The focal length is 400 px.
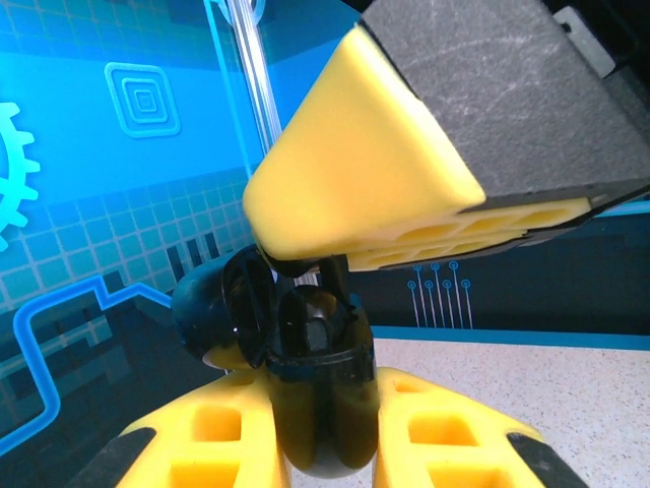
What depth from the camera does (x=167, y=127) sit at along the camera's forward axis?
2.195 feet

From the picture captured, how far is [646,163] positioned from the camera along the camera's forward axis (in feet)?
0.197

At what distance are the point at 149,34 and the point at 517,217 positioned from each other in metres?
0.752

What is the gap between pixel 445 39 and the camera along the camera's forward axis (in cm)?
6.1

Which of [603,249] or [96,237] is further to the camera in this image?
[603,249]

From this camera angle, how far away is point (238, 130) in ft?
2.665

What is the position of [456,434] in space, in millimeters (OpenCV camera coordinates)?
(22, 32, 65)

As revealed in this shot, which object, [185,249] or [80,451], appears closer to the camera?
[80,451]

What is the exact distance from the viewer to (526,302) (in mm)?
720

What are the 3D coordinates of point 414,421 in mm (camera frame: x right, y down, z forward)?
(15, 30, 66)

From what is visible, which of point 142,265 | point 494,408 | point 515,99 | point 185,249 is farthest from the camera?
point 185,249

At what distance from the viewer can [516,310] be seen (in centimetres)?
73.4

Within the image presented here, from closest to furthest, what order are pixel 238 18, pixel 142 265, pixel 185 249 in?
pixel 142 265 < pixel 185 249 < pixel 238 18

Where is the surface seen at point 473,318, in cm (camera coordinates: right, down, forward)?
(29.5, 14.9, 78.0)

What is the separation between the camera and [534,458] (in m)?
0.055

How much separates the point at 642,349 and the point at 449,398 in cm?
72.2

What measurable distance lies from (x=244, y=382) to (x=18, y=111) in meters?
0.584

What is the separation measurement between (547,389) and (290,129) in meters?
0.625

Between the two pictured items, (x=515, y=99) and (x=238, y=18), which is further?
(x=238, y=18)

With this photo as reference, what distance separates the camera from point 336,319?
69 mm

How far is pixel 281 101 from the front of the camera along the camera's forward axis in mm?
846

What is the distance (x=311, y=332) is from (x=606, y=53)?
71 millimetres

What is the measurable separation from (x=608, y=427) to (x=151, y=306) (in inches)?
25.27
